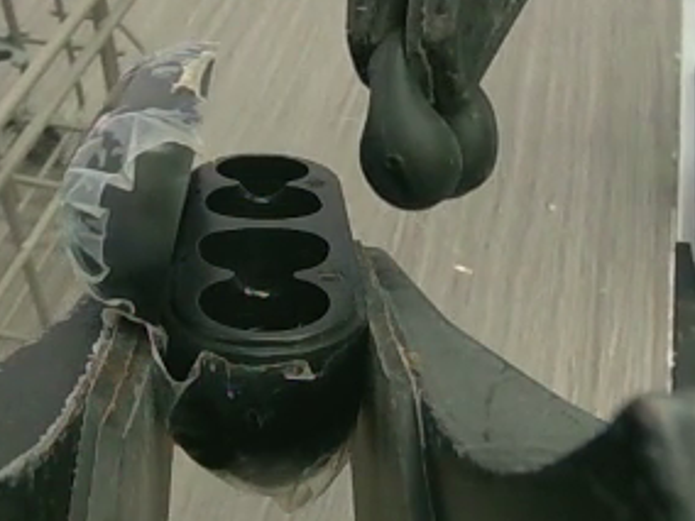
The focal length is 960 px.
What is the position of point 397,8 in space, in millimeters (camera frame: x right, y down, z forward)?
(6, -32, 120)

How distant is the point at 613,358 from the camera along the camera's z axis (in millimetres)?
434

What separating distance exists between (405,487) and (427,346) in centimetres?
2.4

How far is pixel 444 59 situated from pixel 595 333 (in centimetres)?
34.4

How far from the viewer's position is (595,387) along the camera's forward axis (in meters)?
0.423

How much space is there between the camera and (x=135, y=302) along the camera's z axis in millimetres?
104

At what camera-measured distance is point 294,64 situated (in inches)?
22.76

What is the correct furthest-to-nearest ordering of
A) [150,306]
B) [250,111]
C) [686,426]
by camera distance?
[250,111], [150,306], [686,426]

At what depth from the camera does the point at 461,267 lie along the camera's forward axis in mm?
469

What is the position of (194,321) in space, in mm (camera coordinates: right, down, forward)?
(-17, 6, 104)

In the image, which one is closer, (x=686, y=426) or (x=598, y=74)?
(x=686, y=426)

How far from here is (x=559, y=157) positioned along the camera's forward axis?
522 millimetres

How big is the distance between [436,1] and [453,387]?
0.163 ft

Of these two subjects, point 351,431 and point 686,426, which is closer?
point 686,426

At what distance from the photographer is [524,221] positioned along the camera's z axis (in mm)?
489

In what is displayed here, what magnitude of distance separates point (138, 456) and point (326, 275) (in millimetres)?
30

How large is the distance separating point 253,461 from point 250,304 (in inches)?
0.67

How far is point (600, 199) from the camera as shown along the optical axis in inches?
19.69

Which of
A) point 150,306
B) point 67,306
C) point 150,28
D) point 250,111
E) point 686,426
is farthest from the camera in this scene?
point 150,28

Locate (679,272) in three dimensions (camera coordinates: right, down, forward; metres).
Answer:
(0.156, 0.005, 0.467)

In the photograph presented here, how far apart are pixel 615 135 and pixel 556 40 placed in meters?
0.093

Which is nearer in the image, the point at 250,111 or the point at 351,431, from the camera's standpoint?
the point at 351,431

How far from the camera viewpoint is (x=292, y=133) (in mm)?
535
